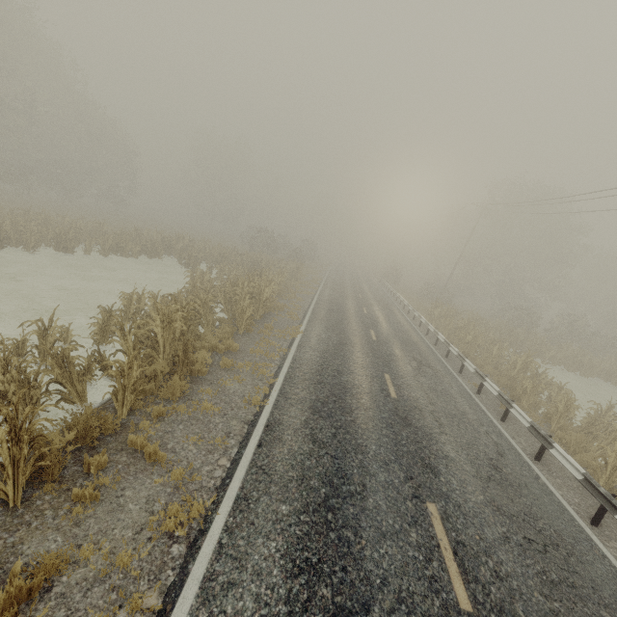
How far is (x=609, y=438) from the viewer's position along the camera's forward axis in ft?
33.6

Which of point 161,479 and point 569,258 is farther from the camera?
point 569,258

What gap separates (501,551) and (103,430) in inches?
293

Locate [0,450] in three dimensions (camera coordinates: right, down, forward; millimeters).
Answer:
(-3885, 1793, 3891)

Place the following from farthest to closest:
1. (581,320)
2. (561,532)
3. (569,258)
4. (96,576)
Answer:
(569,258) > (581,320) > (561,532) > (96,576)

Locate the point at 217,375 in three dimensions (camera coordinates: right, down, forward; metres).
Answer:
(-2.65, 1.95, 8.98)

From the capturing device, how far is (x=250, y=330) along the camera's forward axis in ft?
42.4

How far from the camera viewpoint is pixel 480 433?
30.1ft

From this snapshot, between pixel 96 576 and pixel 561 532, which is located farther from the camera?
pixel 561 532

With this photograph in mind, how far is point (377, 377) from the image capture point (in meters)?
11.1

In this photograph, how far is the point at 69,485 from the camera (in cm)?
477

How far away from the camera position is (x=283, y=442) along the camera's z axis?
6.66 meters

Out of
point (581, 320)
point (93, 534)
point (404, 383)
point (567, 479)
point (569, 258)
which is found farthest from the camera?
point (569, 258)

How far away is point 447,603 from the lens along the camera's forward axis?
13.9 ft

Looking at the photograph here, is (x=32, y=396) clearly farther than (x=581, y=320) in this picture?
No

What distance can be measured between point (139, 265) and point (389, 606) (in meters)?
22.9

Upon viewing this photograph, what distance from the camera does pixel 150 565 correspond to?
402 cm

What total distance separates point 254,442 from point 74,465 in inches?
121

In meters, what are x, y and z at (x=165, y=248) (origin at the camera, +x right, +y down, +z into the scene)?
(-11.62, -4.89, 25.03)
